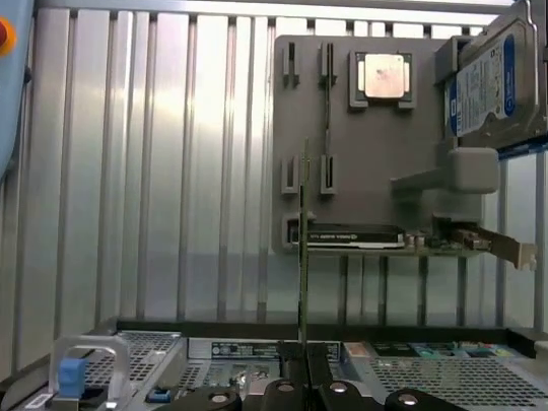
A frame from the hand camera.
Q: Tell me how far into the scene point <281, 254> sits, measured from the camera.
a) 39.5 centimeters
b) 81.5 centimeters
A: a
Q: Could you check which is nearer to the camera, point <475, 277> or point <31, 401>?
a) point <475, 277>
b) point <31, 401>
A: b
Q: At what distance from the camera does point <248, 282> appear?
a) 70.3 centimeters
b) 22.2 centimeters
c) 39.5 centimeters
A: c
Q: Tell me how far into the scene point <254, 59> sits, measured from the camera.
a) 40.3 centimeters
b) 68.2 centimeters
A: a
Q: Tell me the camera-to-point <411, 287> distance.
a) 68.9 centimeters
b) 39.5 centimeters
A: b
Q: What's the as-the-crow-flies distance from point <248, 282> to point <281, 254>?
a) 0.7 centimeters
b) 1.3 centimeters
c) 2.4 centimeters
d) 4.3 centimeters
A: d
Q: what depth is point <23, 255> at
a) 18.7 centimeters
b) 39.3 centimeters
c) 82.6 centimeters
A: b
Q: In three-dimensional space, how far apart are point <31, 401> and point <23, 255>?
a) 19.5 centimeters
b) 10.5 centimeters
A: a
